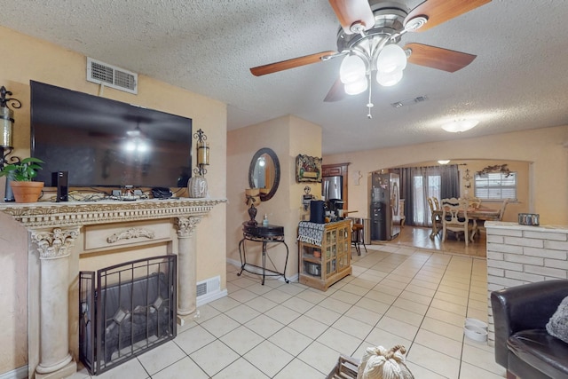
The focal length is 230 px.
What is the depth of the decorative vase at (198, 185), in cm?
231.6
